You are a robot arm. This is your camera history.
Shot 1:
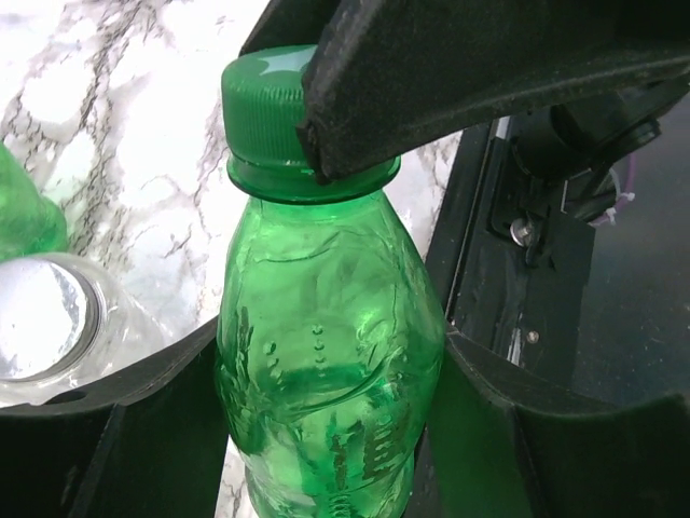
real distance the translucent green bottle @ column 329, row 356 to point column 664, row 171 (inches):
21.8
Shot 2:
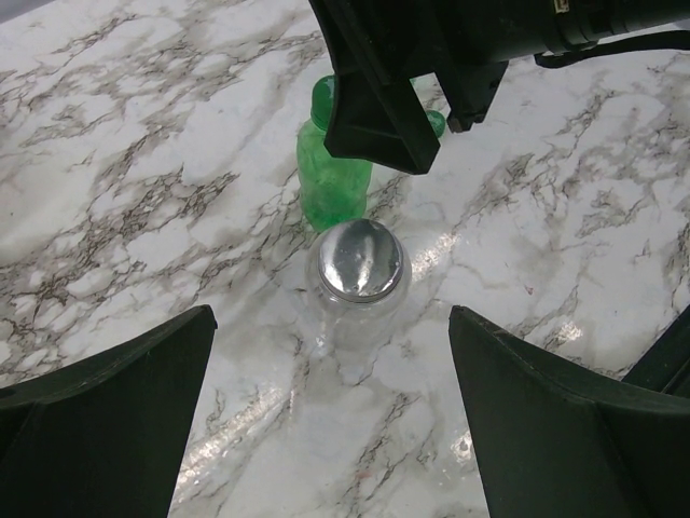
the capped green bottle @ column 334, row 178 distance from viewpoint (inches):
12.0
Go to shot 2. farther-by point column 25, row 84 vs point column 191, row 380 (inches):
12.3
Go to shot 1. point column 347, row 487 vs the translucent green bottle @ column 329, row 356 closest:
translucent green bottle @ column 329, row 356
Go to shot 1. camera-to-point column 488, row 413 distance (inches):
2.7
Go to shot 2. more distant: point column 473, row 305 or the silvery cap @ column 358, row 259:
point column 473, row 305
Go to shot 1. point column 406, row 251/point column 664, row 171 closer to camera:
point column 406, row 251
